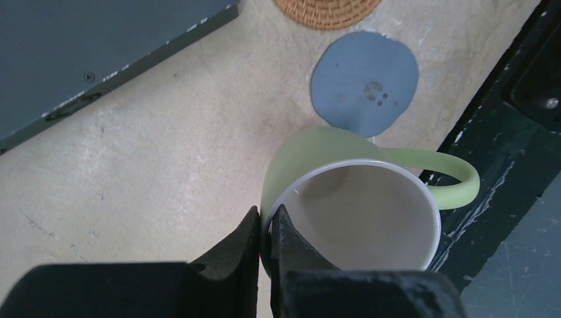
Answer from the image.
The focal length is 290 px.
Operator: closest to cam between the spot at column 114, row 93 and the spot at column 116, row 256?
Robot: the spot at column 114, row 93
Operator: Give the depth of the spot at column 81, row 283 relative to the camera.
Robot: ~3 cm
Operator: Does the spot at column 159, row 156 appear closer to the camera than the spot at column 469, row 258 in this picture?
Robot: yes
Operator: Between the spot at column 515, row 167 and the spot at column 230, row 48, what's closest to the camera?
Robot: the spot at column 230, row 48
Operator: How far does the spot at column 159, row 156 sit from the spot at column 515, row 167?
Robot: ~32 cm
Operator: Estimate the distance that separates the spot at column 116, row 256 and the spot at column 469, row 258.
Robot: ~34 cm
